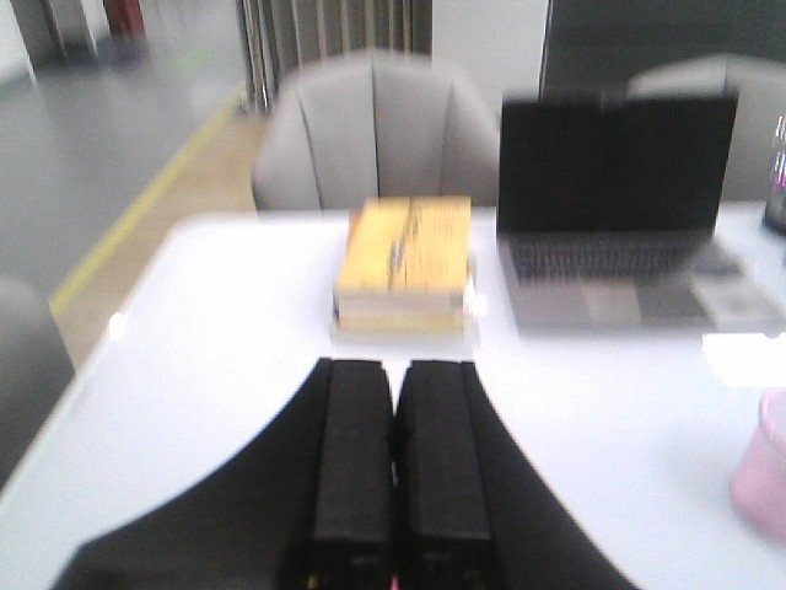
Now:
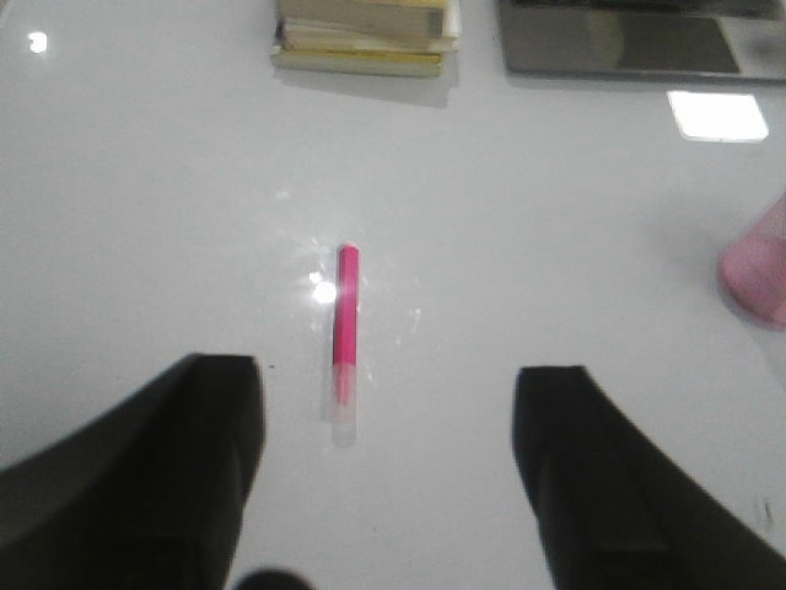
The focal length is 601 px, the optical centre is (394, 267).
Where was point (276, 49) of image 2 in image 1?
[333, 322]
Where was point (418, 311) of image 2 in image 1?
hidden
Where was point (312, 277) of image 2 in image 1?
hidden
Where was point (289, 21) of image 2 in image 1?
[343, 301]
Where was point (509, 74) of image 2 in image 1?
[520, 328]
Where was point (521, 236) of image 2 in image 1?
[546, 467]
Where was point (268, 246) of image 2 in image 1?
hidden
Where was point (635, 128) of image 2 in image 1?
[635, 370]
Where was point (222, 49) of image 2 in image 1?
[290, 324]
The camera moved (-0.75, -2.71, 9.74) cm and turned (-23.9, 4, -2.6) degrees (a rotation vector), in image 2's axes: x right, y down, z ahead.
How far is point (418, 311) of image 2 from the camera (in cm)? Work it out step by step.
In image 1: hidden, so can't triangulate
Depth ~ 42.3 cm
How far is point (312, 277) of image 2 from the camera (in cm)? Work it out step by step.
In image 1: hidden, so can't triangulate
Depth ~ 43.4 cm
